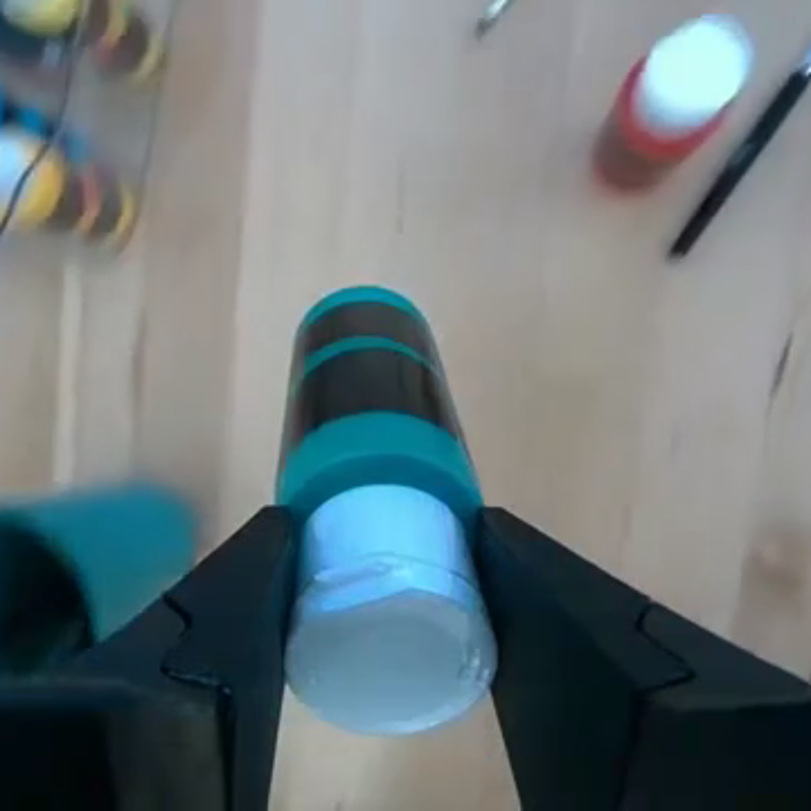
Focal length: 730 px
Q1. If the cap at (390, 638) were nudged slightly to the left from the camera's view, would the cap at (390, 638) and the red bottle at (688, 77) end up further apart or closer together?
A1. further apart

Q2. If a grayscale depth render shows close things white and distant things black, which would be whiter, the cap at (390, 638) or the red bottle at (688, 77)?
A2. the cap

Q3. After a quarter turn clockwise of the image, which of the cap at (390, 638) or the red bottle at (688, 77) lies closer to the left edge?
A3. the cap

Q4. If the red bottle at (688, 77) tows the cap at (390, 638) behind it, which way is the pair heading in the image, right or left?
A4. right

